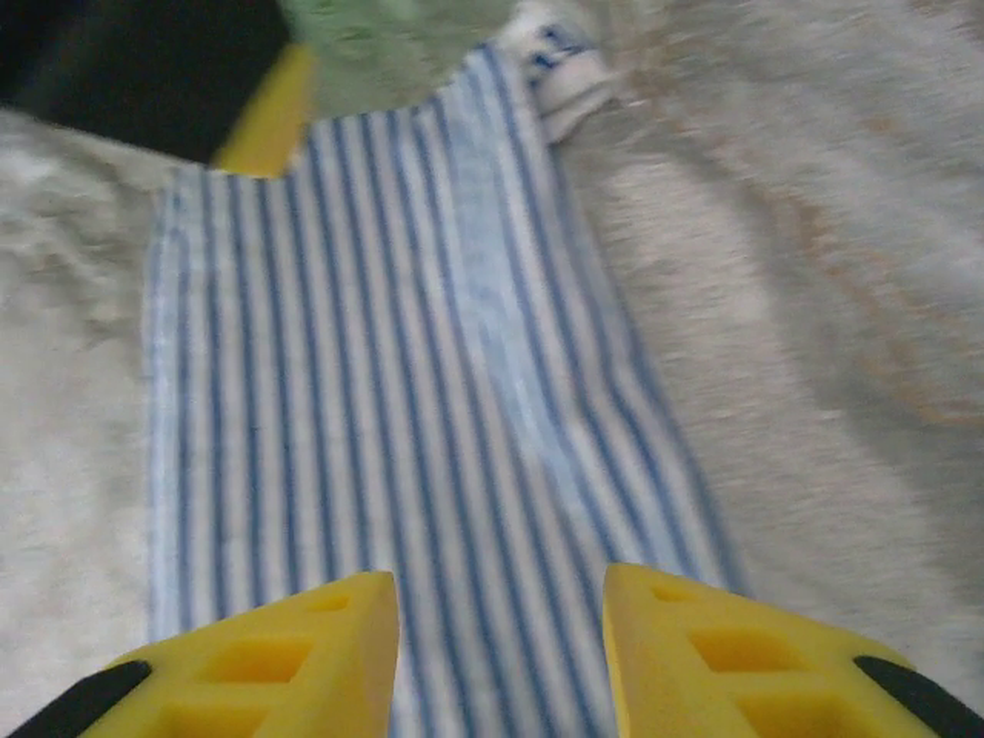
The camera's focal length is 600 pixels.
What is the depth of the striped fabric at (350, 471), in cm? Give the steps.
Actual size: about 18.4 cm
Edge pixels: (152, 553), (642, 351)
Size in pixels = sqrt((642 - 152)^2 + (553 - 351)^2) = 530 px
Distance from the camera = focal length * actual size / size in pixels = 600 * 18.4 / 530 = 20.8 cm
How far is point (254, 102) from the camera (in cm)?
13.1
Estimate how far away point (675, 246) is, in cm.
19.6
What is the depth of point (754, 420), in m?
0.17
